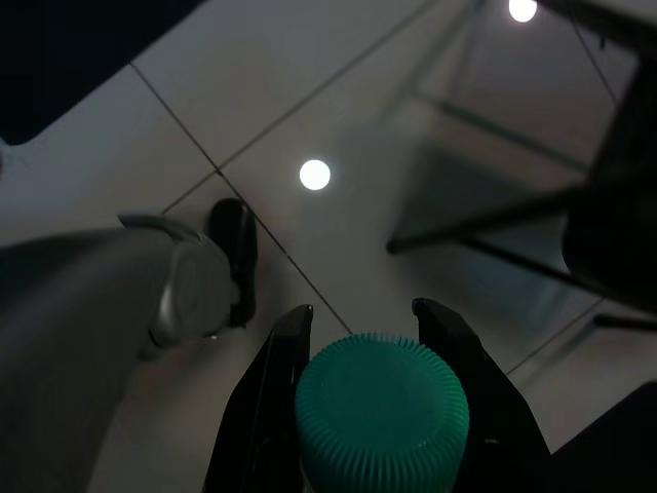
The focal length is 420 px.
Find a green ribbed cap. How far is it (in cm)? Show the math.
Location: (382, 410)
Edge pixels: (296, 413), (467, 413)
Size in the image = 467 - 296 = 171 px
True size ≈ 2.7 cm
Depth = focal length · true size / size in the image = 420 · 2.7 / 171 = 6.6 cm
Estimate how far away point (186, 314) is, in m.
0.297
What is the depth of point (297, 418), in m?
0.067
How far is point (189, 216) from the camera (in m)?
0.634
